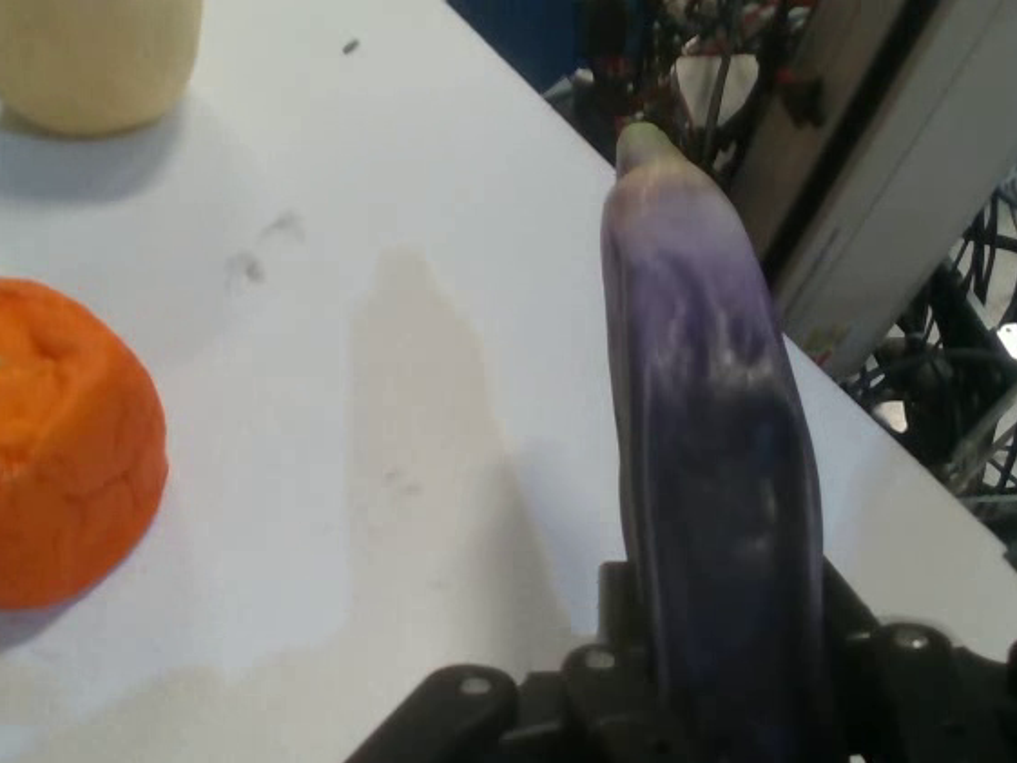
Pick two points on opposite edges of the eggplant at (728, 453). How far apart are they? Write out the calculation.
True size ≈ 2.8 cm
Endpoints: (620, 464), (813, 446)
Size in the image = √((813 - 620)² + (464 - 446)²) = 194 px
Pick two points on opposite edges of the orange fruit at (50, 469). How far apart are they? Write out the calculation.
True size ≈ 6.7 cm
Endpoints: (50, 289), (50, 606)
Size in the image = 606 - 289 = 317 px
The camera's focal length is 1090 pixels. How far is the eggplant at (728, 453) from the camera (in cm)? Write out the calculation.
Distance = focal length × true size / size in the image = 1090 × 2.8 / 194 = 15.7 cm
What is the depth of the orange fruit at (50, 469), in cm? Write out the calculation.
Distance = focal length × true size / size in the image = 1090 × 6.7 / 317 = 23.0 cm
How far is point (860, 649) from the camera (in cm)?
14.4
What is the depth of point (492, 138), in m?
0.361
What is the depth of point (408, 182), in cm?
34.1
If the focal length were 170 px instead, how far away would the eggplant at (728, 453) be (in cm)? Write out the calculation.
Distance = focal length × true size / size in the image = 170 × 2.8 / 194 = 2.5 cm
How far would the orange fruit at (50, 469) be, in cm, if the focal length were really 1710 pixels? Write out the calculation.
Distance = focal length × true size / size in the image = 1710 × 6.7 / 317 = 36.1 cm
